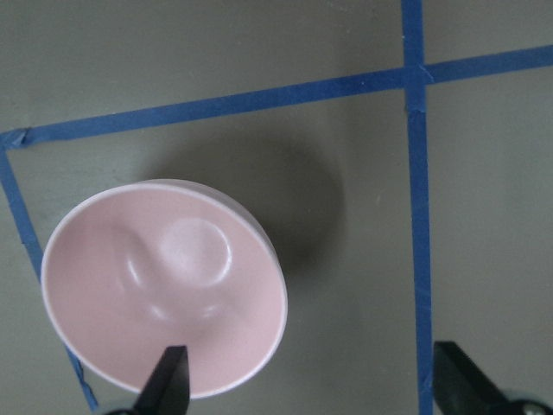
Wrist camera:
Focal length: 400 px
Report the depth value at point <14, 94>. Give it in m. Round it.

Approximately 0.22 m

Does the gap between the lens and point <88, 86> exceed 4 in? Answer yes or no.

Yes

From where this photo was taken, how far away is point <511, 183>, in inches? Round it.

Approximately 9 in

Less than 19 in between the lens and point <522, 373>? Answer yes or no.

Yes

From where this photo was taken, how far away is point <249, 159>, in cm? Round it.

Approximately 22 cm

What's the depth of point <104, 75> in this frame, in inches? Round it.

Approximately 8 in

